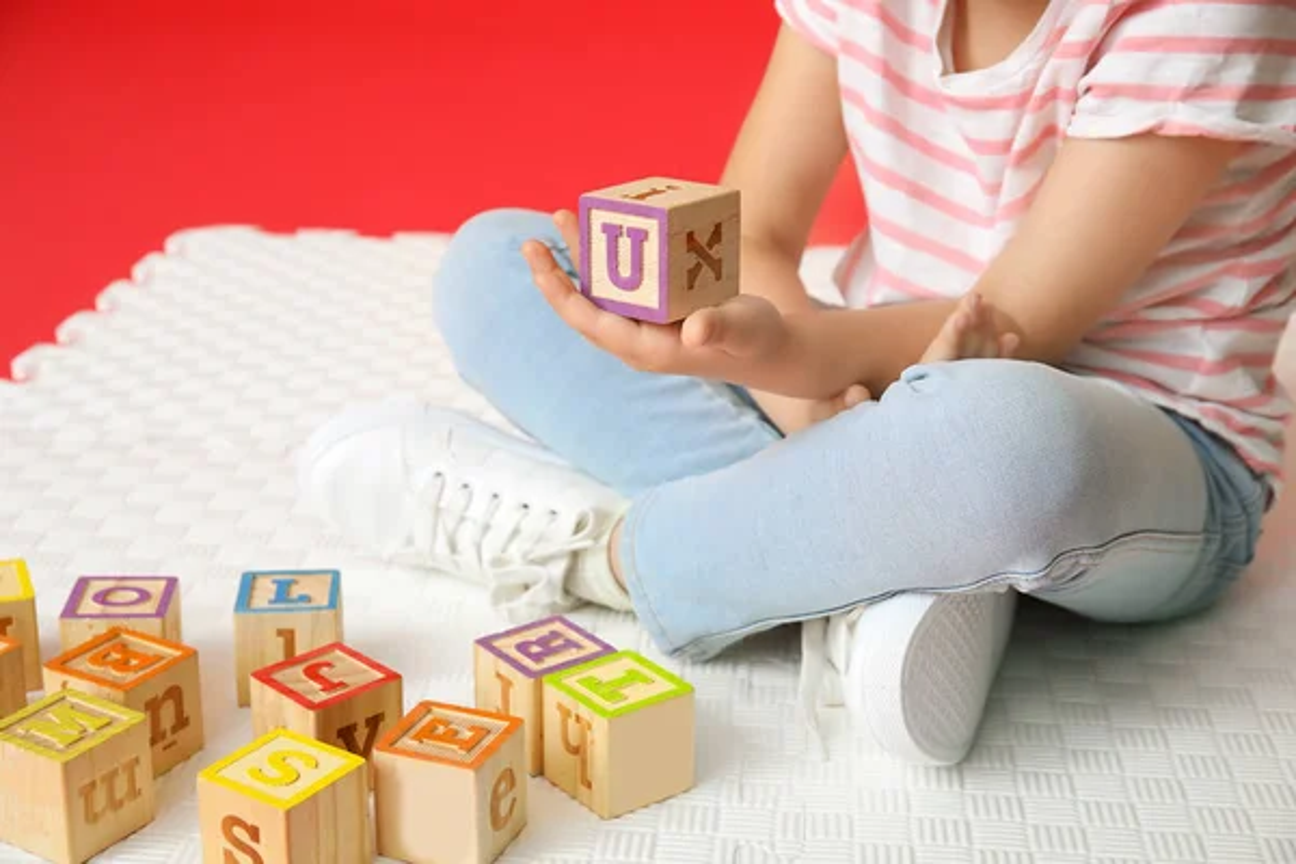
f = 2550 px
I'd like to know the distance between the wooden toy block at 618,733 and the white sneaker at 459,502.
25 centimetres.
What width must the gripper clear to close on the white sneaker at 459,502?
8 centimetres.
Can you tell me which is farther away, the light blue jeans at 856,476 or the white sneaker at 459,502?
The white sneaker.
